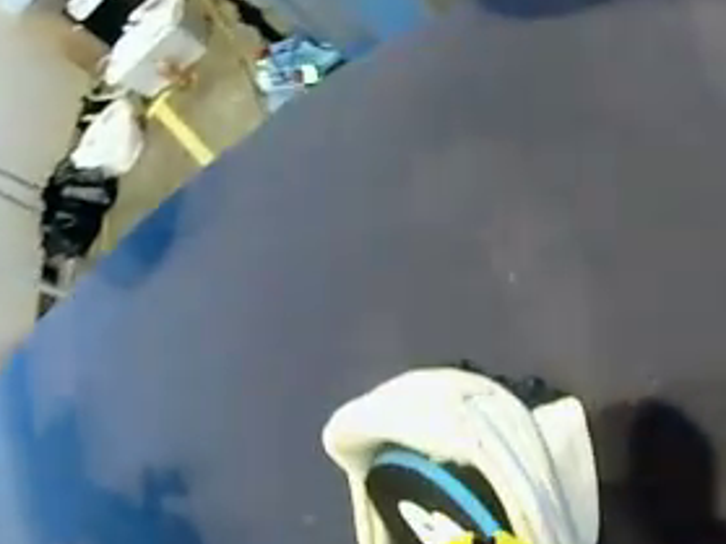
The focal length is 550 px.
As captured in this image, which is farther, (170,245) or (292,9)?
(292,9)

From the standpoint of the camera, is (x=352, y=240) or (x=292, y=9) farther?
(x=292, y=9)

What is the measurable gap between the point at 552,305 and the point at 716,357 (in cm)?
8.7

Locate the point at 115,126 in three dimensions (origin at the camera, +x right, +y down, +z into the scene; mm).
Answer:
(-1045, -606, 2071)

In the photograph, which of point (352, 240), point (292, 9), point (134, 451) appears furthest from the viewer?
point (292, 9)

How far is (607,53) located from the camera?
0.974 ft

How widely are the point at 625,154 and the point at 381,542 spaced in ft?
0.76

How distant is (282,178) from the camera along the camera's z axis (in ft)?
1.34

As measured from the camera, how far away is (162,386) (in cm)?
41.7

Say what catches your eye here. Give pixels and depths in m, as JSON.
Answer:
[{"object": "shoe", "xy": [461, 459], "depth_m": 0.160}]

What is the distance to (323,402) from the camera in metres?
0.33

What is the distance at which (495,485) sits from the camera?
0.16 metres

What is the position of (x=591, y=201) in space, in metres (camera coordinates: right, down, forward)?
(0.120, -0.039, 0.273)

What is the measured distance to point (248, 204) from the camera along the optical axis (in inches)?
16.57

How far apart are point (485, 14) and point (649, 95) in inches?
5.58

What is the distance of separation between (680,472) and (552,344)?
3.55 inches

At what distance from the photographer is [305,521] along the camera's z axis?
30.8cm

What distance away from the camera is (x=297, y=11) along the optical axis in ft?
2.40
